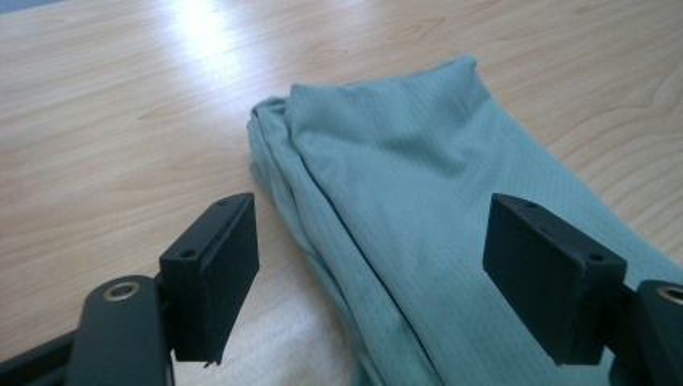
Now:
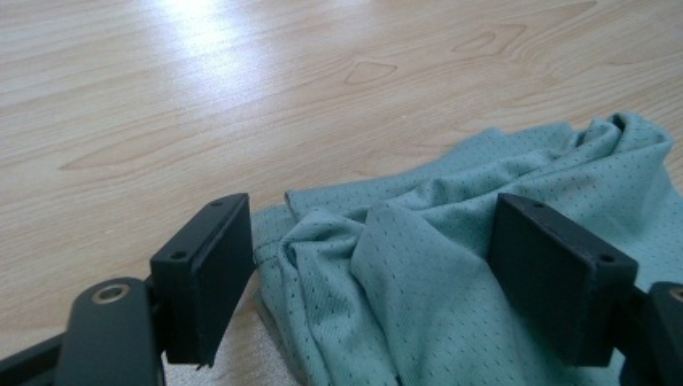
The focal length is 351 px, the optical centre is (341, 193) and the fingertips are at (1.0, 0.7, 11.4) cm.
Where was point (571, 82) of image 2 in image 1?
[469, 53]
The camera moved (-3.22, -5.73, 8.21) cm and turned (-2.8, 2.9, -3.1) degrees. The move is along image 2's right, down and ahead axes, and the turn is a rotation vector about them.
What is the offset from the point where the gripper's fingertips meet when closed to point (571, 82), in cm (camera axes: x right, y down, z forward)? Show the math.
Same point in image 1: (469, 53)
Lens distortion: small
With the camera's turn undone = (469, 53) rotated by (2.8, -2.9, 3.1) degrees = (459, 42)
Disparity in x = 459 - 571 = -112 px
Pixels from centre = 459 - 341 = 118 px
Depth = (focal length · move right - pixels from centre · move ahead) / disparity = (351 · (-3.22) - 118 · 8.21) / (-112) = (-1130.22 - 968.78) / (-112) = -2099 / (-112) = 18.7 cm
Right of the camera = (x - centre x) · depth / focal length = (571 - 341) · 18.7 / 351 = 12.3 cm
Down from the camera = (y - centre y) · depth / focal length = (82 - 193) · 18.7 / 351 = -5.9 cm
From the fingertips = (right, down, depth) - fingertips = (12.3, -5.9, 18.7) - (1.0, 0.7, 11.4) = (11.3, -6.6, 7.3) cm
Between the fingers? no
